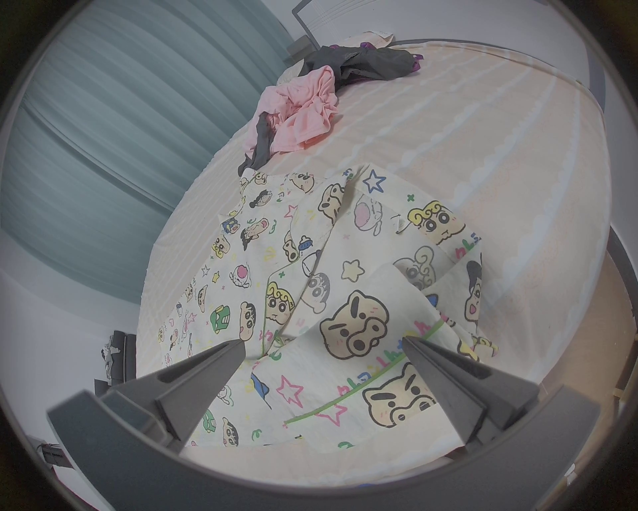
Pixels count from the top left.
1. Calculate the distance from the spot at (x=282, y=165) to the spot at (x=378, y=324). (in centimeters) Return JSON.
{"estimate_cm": 33}
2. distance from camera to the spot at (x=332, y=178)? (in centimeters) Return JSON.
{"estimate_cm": 19}
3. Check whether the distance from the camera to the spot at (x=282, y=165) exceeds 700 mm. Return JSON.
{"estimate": false}
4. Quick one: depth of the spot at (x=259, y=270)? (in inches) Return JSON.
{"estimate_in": 9}
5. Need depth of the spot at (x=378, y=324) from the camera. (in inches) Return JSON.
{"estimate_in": 4}
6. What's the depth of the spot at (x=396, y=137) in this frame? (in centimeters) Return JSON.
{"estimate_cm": 20}
